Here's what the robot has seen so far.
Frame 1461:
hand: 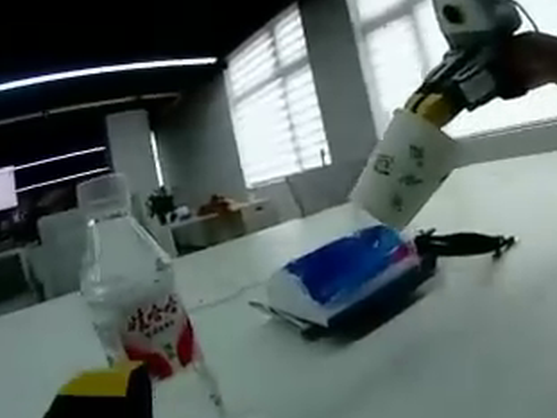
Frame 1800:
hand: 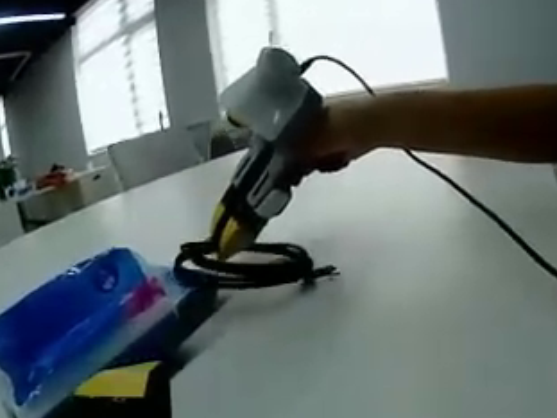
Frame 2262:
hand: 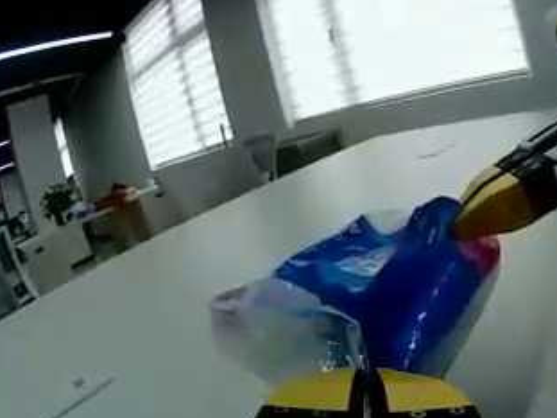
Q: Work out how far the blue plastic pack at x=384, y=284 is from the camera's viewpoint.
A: 0.15 m.
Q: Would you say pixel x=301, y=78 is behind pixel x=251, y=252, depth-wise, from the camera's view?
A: Yes.
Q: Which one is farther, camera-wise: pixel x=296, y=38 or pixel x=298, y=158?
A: Pixel x=296, y=38.
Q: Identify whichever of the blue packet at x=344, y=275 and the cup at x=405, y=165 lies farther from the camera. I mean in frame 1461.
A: The blue packet.
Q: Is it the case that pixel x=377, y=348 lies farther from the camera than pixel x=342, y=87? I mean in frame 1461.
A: No.
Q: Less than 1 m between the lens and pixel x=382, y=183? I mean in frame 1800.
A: Yes.
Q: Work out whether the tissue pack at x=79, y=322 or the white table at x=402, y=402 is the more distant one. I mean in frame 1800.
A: The tissue pack.
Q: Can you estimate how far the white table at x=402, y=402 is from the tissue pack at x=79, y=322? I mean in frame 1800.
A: 0.20 m.
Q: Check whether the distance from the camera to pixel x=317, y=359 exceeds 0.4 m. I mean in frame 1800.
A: No.
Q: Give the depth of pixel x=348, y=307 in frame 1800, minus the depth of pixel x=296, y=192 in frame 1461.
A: -1.45 m.
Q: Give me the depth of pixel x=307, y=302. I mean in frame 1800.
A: 0.29 m.
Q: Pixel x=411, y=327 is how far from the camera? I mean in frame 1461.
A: 0.31 m.
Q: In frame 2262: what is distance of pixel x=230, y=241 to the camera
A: 0.74 m.
